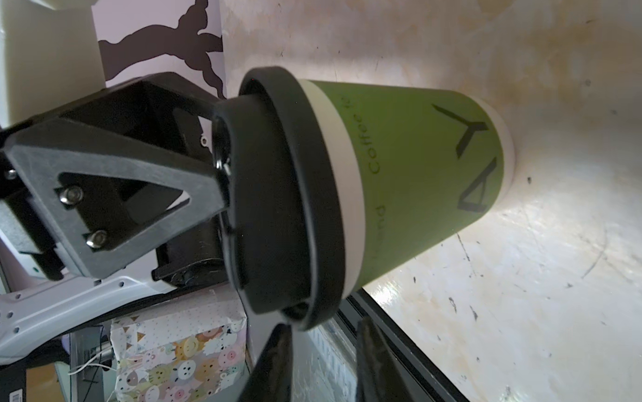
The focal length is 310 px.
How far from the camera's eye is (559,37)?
11.5 cm

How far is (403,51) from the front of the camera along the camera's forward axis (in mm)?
185

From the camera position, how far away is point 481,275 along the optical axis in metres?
0.174

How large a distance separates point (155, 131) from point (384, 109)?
5.45 inches

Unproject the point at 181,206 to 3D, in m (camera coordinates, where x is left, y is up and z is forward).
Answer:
(0.057, -0.001, 0.129)

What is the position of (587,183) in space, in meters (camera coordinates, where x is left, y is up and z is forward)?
(-0.104, 0.007, 0.121)

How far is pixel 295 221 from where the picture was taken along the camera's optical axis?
0.305 feet

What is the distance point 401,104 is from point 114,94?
141 millimetres

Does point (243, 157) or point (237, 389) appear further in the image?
point (237, 389)

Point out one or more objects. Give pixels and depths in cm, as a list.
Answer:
- cup [411,178]: 10.5 cm

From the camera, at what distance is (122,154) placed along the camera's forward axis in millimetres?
118

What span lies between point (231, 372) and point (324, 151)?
0.876 meters

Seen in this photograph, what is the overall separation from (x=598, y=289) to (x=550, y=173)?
4.5 centimetres

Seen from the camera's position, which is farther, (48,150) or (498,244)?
(498,244)

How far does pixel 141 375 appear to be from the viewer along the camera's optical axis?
697 millimetres

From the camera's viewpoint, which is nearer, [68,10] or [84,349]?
[68,10]

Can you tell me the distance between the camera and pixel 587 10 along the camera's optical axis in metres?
0.106

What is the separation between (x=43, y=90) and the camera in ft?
0.452
